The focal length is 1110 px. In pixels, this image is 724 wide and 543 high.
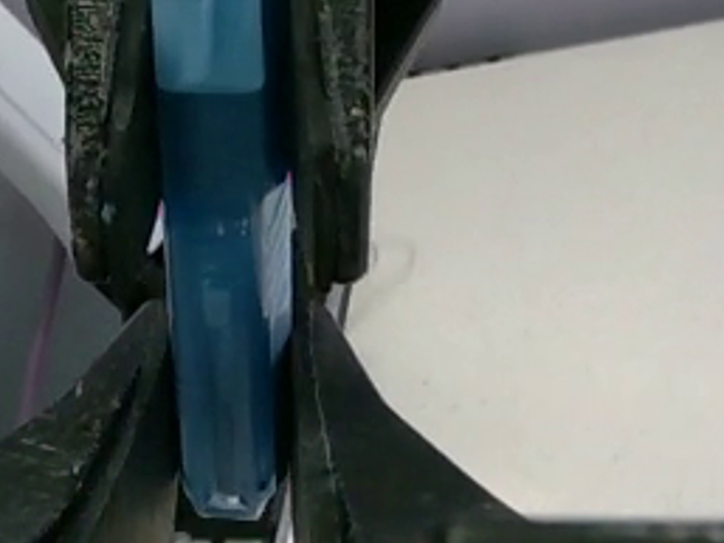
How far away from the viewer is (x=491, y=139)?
72.8 cm

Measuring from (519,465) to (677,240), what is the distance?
158 mm

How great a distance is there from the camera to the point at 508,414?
1.953ft

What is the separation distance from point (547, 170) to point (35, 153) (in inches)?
12.92

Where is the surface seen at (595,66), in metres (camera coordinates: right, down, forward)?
(0.153, -0.136, 0.735)

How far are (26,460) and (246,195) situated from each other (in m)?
0.030

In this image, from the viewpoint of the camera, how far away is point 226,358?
0.376 ft

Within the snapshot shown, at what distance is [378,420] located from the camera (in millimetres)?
102

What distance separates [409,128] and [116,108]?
679 mm

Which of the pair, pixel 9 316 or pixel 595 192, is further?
pixel 9 316

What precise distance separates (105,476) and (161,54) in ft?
0.117

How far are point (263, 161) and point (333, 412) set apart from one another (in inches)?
0.94

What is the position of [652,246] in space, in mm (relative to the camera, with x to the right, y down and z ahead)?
(160, -15, 629)

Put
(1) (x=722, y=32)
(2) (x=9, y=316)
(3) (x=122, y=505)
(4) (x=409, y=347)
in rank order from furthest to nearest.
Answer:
1. (2) (x=9, y=316)
2. (1) (x=722, y=32)
3. (4) (x=409, y=347)
4. (3) (x=122, y=505)

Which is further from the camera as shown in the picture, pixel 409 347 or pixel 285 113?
pixel 409 347

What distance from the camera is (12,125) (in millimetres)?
495

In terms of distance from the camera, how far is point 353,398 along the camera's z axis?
0.353 feet

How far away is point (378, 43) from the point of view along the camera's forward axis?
0.143 meters

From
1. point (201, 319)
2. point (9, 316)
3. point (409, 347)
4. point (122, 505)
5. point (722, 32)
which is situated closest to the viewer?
point (122, 505)

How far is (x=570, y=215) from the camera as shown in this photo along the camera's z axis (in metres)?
0.664

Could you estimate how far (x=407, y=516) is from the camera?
0.080 metres

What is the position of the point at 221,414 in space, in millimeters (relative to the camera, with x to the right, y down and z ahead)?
(-15, 15, 119)

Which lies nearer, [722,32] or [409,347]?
[409,347]
